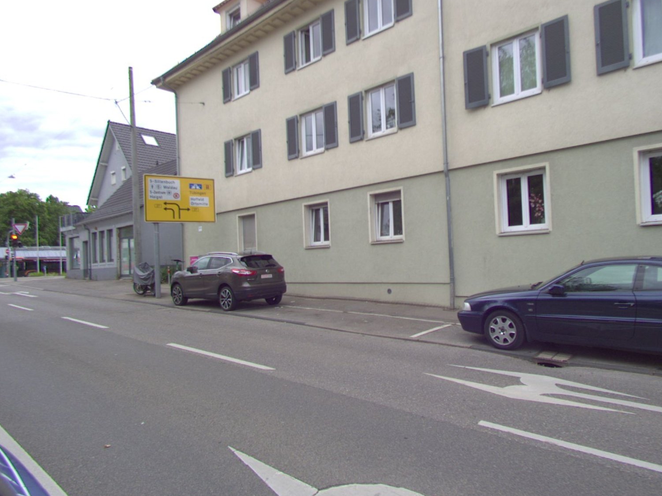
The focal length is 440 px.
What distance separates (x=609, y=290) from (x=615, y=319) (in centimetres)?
38

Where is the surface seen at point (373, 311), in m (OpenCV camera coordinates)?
(1.06, 1.51, 10.64)

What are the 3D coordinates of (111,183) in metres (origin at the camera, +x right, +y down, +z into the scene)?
(-18.12, -5.24, 37.69)

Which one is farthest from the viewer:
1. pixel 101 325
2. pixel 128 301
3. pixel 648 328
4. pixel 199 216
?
pixel 199 216

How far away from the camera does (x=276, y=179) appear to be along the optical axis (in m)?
15.6

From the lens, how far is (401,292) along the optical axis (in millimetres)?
12028

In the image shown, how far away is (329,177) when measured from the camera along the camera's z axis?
543 inches

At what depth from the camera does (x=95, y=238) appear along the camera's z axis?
2897cm

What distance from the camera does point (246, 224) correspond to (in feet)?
56.7

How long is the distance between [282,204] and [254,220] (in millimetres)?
2008

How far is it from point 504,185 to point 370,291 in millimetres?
4789

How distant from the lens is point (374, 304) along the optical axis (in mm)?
11838

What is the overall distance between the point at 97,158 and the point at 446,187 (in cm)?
3539

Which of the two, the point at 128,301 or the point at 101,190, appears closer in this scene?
the point at 128,301

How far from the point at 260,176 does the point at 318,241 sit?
362 cm

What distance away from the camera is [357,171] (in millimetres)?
12974

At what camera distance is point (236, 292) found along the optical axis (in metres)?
12.0

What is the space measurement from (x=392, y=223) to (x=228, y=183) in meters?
7.39

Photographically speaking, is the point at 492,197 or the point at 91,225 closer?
the point at 492,197

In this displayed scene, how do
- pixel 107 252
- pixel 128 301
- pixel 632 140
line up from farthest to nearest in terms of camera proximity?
pixel 107 252 → pixel 128 301 → pixel 632 140

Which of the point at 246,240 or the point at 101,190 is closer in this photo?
the point at 246,240

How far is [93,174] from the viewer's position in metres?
38.5

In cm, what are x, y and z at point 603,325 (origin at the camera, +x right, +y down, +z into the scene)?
(367, 101, 568)
